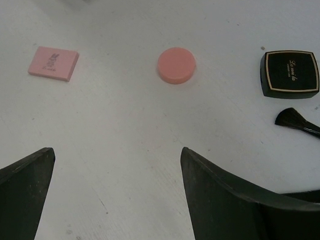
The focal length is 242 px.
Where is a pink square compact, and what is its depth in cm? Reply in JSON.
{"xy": [54, 63], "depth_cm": 39.6}
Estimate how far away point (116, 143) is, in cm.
34.4
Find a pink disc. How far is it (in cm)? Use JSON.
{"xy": [176, 65], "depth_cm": 35.4}
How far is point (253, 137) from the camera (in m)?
0.319
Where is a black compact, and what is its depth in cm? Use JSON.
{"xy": [290, 74], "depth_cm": 32.1}
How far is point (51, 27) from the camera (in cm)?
43.5
